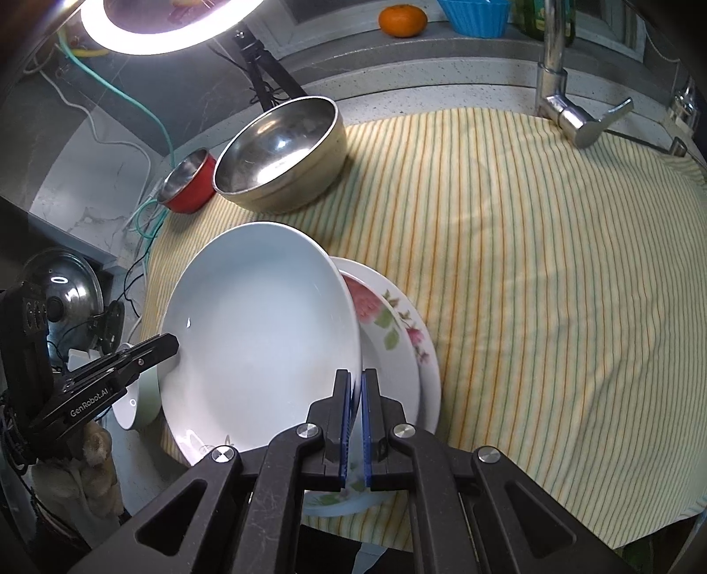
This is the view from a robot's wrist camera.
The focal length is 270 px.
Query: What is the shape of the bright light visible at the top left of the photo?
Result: A ring
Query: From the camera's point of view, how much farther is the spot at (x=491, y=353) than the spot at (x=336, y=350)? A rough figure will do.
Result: 0.03m
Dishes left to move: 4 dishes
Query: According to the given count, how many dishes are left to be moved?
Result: 4 dishes
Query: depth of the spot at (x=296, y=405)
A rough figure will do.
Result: 0.15m
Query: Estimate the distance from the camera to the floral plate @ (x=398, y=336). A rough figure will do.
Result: 0.16m
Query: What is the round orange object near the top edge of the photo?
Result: An orange citrus fruit
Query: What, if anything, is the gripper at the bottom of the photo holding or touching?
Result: The gripper is holding the rim of a large white dish.
